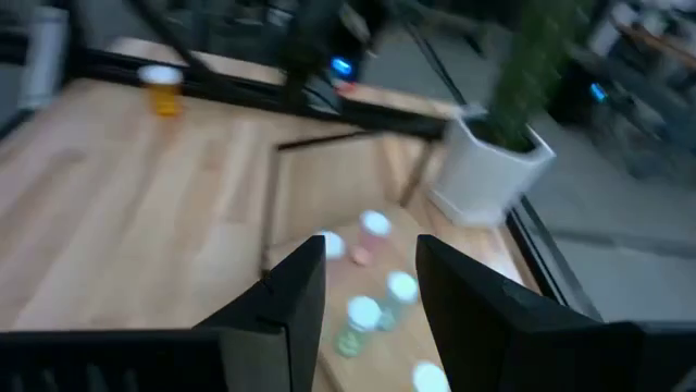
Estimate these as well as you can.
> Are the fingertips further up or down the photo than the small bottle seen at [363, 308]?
up
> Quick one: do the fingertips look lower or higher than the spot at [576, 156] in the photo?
lower
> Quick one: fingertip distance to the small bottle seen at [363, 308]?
approximately 7.1 inches
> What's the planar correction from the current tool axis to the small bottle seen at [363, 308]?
right by 0.2 inches, then down by 4.9 inches
